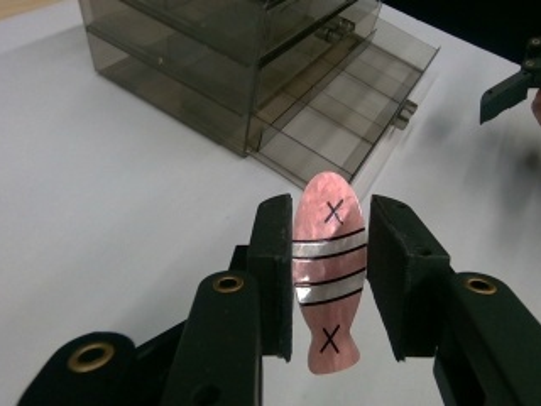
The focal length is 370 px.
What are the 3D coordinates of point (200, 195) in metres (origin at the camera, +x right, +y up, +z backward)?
(-0.042, 0.005, -0.229)

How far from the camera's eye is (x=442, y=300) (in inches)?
2.78

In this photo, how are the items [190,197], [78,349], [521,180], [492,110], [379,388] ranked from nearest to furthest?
[78,349] → [379,388] → [190,197] → [492,110] → [521,180]

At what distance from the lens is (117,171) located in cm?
22.8

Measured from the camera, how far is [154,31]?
8.65 inches

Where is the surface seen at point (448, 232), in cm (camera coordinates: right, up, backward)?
(12.4, -2.0, -24.5)

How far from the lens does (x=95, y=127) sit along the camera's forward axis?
24.7 centimetres

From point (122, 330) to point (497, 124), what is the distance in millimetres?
355

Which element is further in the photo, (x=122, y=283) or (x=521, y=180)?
(x=521, y=180)

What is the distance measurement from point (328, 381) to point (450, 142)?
228 millimetres

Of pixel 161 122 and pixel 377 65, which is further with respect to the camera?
pixel 377 65

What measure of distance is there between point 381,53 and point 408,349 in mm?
359

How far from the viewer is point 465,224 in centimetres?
25.2

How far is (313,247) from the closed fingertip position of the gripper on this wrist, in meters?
0.02

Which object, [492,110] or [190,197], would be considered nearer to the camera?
[190,197]

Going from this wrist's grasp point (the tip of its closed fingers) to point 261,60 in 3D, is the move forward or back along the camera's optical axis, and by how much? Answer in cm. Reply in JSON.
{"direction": "forward", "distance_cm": 8.4}

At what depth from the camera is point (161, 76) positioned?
242 mm

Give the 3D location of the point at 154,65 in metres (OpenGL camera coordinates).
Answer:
(-0.073, 0.087, -0.239)

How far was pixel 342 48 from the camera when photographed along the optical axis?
0.32 metres

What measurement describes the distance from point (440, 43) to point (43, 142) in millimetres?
412

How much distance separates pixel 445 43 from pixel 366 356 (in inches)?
15.27

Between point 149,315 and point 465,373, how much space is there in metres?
0.15

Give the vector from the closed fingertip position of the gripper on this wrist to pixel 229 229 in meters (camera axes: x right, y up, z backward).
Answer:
(-0.042, -0.008, -0.105)

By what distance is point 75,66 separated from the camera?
278 millimetres

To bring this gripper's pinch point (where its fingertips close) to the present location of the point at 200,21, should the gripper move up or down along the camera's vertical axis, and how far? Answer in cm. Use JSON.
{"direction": "up", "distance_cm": 10.3}

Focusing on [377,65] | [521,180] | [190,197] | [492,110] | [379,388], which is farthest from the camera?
[377,65]

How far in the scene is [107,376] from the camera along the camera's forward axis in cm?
5.5
